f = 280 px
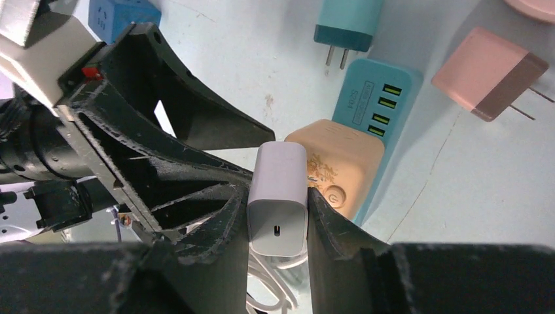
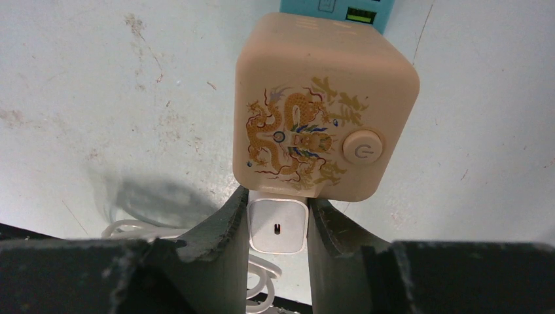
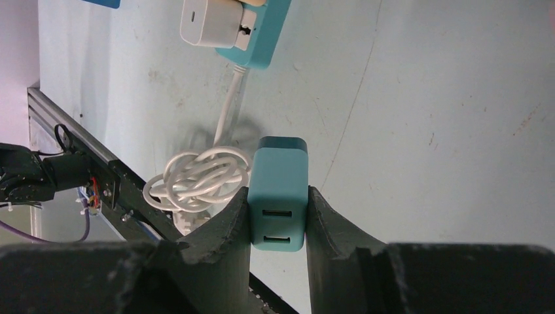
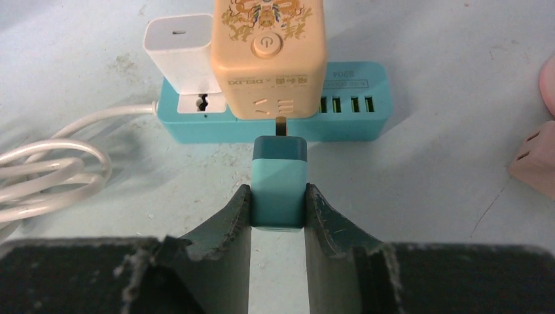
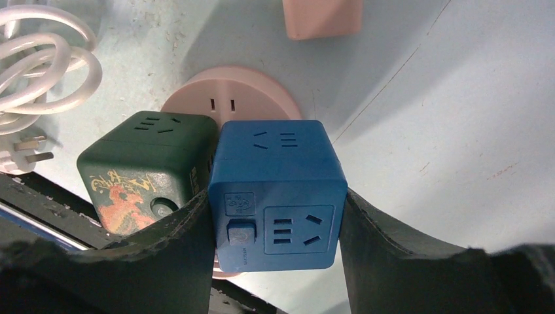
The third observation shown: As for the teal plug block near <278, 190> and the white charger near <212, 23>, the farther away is the white charger.
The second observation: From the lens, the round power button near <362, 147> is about 9.0 centimetres away.
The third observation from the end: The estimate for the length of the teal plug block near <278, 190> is 5.5 centimetres.
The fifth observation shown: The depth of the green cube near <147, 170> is 13.0 centimetres.
